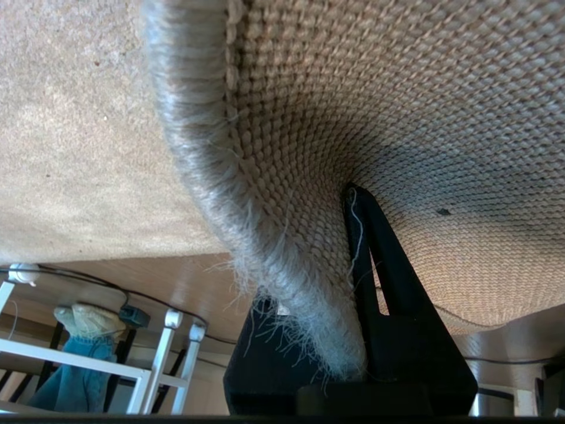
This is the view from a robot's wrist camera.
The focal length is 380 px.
The spot at pixel (23, 105) or the spot at pixel (79, 377), farther from camera? Reply in plain English.
That's the spot at pixel (79, 377).
The spot at pixel (128, 121) or the spot at pixel (102, 179), farther from camera? Reply in plain English.
That's the spot at pixel (102, 179).
The spot at pixel (72, 160) or the spot at pixel (155, 142), farther from camera? Reply in plain English.
That's the spot at pixel (72, 160).
